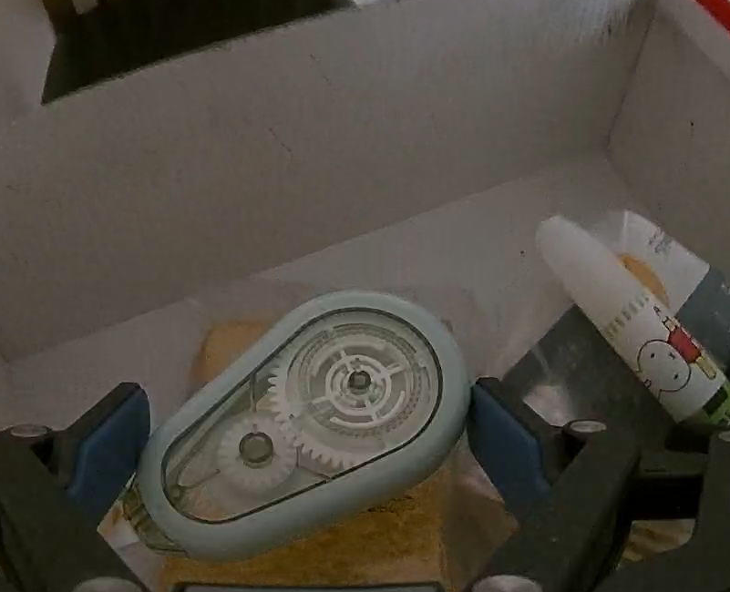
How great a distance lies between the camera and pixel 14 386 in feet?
0.755

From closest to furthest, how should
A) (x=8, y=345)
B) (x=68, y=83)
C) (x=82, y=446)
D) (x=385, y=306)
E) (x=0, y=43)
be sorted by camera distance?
1. (x=82, y=446)
2. (x=385, y=306)
3. (x=8, y=345)
4. (x=68, y=83)
5. (x=0, y=43)

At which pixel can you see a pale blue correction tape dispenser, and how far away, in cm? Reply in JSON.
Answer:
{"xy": [307, 422], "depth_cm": 14.3}

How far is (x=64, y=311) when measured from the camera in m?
0.224

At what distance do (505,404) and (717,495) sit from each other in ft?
0.177

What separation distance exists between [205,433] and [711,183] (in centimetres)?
20.7

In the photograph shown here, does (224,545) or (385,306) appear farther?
(385,306)

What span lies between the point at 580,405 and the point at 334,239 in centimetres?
11.6

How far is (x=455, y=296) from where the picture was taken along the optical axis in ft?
0.842

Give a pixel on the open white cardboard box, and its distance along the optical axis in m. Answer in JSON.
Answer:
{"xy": [280, 162], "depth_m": 0.213}

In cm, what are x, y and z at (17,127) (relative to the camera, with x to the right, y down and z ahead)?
(-8.9, -4.2, 15.6)

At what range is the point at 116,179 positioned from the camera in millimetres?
186

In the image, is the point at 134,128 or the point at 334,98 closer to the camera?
the point at 134,128

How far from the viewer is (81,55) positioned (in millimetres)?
802

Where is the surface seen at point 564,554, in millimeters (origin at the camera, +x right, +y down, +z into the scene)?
(22, 29, 70)

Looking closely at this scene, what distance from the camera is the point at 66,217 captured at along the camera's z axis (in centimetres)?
18.8

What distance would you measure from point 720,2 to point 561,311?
0.404ft

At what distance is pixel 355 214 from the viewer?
10.06 inches

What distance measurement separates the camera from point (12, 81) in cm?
93.6
